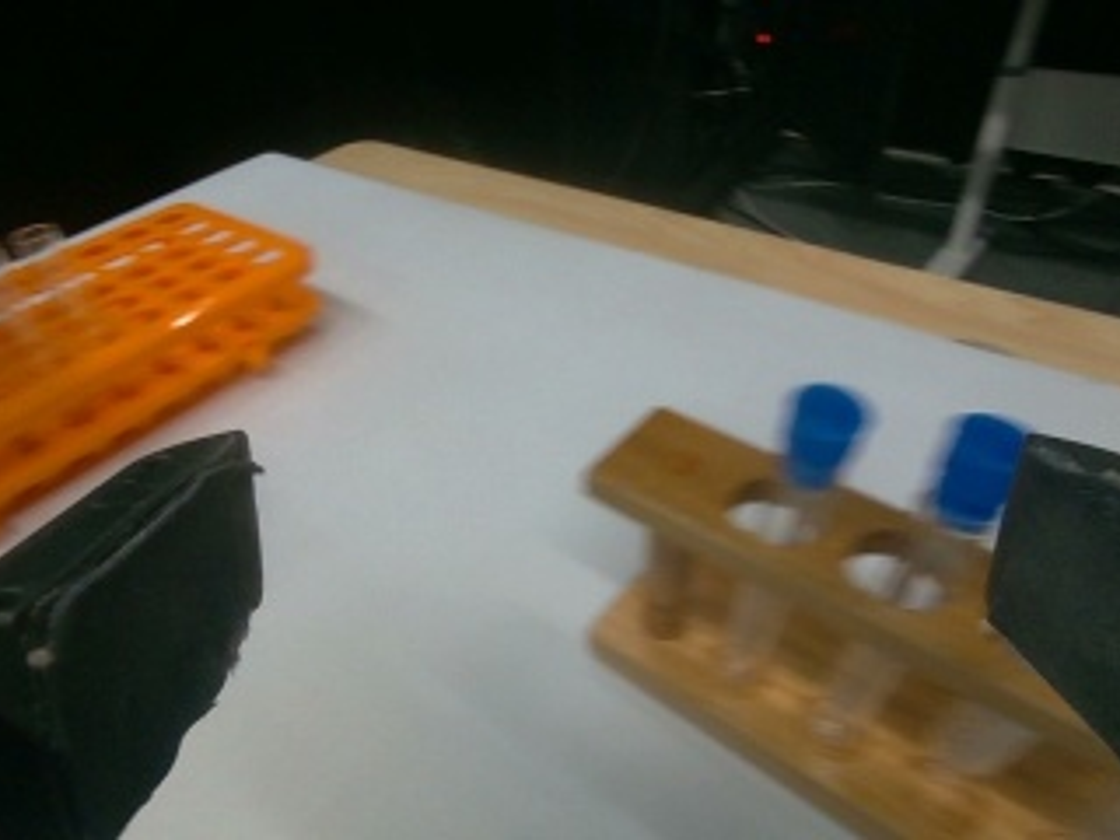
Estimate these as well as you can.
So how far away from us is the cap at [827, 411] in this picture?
15.4 centimeters.
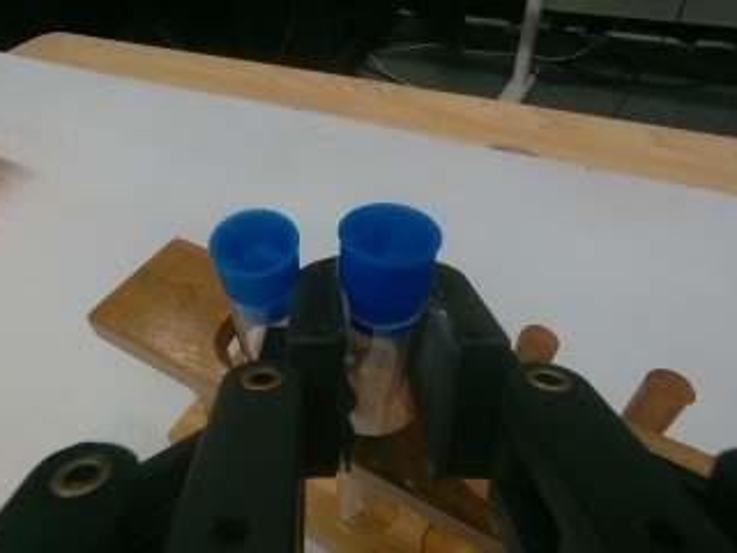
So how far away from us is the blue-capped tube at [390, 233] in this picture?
7.0 centimeters.
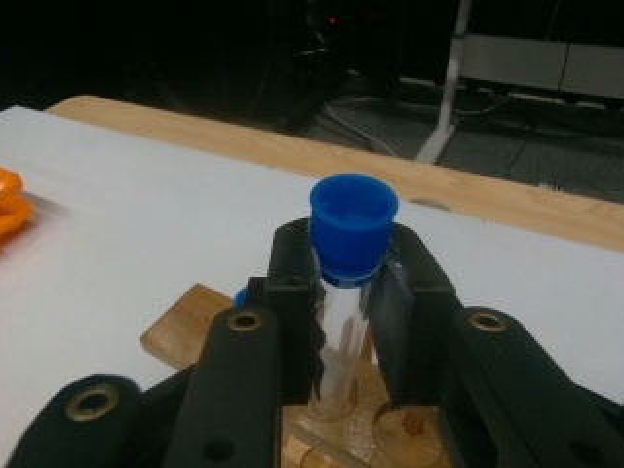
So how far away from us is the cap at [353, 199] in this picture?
6.9 centimeters.
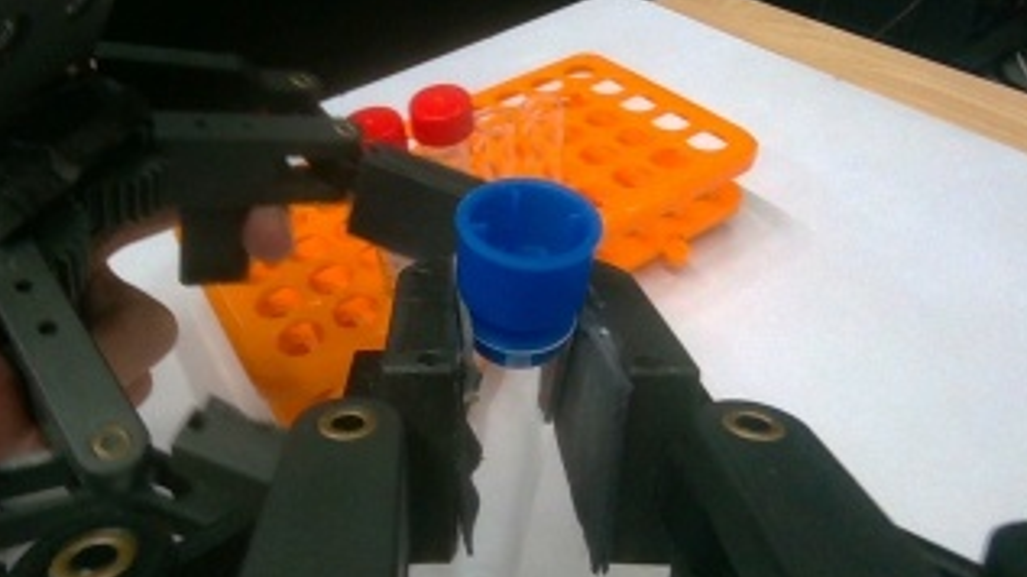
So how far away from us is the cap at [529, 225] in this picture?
7.0 centimeters.
